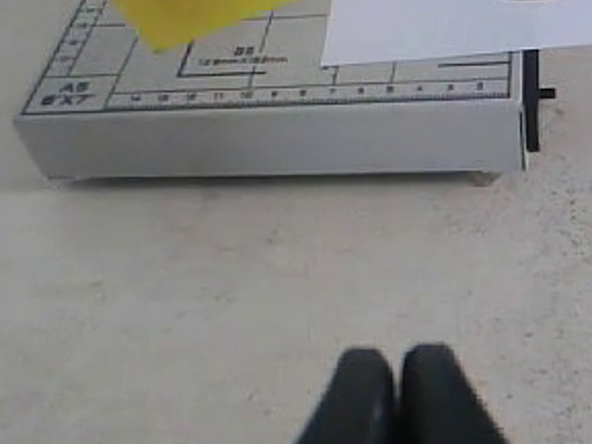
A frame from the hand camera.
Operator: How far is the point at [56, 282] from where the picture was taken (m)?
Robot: 0.361
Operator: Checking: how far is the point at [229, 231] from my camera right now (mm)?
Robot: 359
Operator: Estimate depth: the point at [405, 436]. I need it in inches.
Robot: 3.8
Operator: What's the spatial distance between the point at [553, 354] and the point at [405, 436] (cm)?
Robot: 21.2
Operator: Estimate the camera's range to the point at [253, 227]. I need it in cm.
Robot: 35.8
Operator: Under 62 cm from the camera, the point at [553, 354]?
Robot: yep
